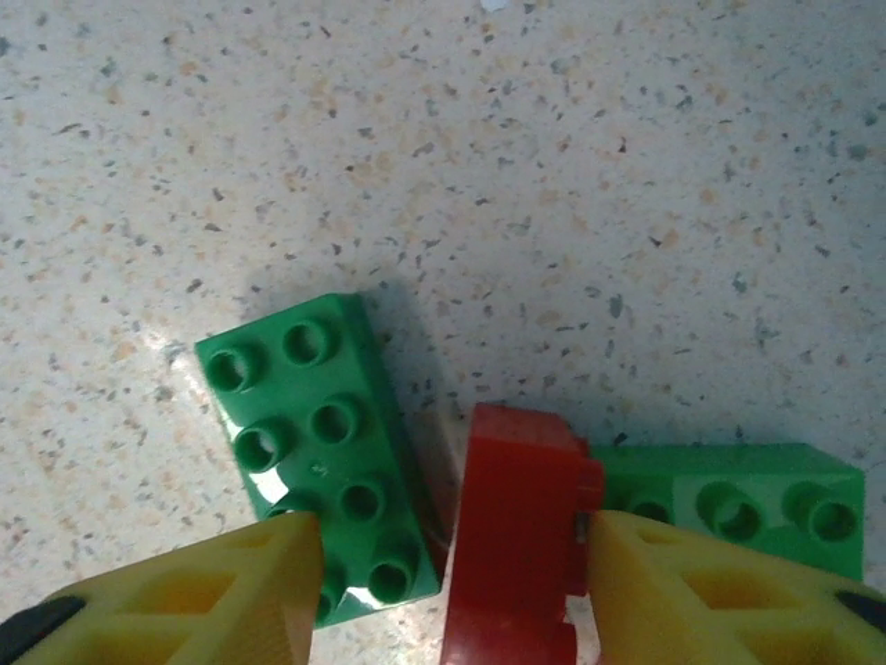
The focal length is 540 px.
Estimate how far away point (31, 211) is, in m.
0.130
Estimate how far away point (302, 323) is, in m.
0.103
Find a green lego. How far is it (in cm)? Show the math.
Location: (296, 377)
Edges: (274, 315), (381, 606)
Apparent size = √((381 - 274)² + (606 - 315)²) = 310 px
Physical size ≈ 6.0 cm
Distance = focal length · physical size / apparent size = 540 · 6.0 / 310 = 10.5 cm
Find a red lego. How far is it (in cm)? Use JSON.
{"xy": [530, 474], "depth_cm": 9.2}
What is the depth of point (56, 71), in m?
0.127
